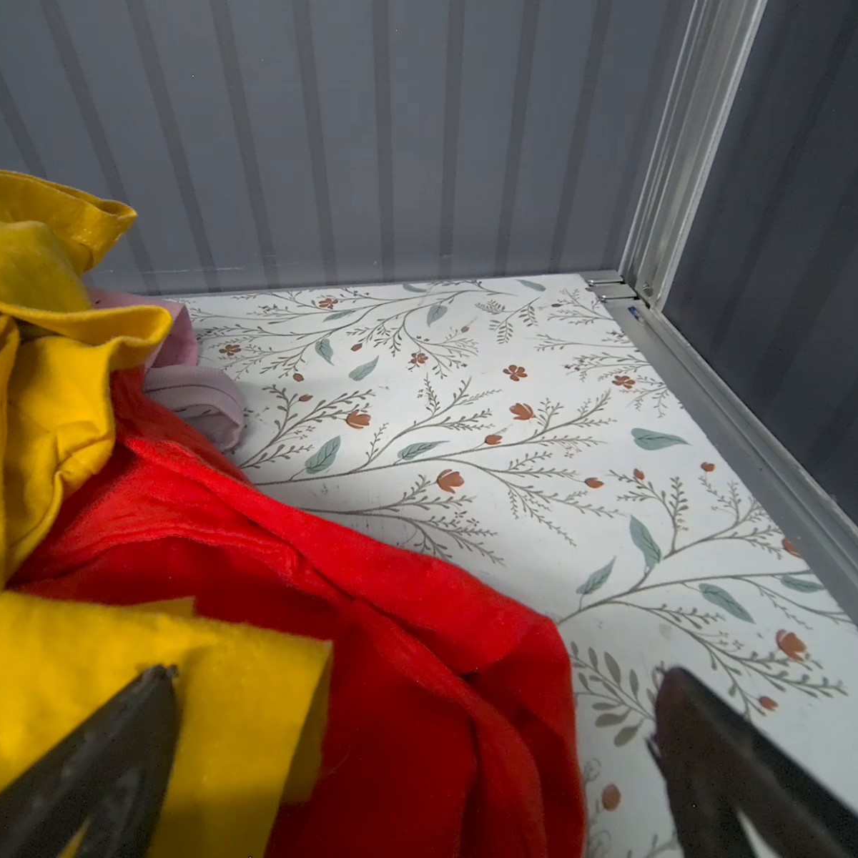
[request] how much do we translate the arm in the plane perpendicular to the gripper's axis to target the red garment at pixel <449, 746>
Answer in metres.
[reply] 0.009 to the right / 0.046 down
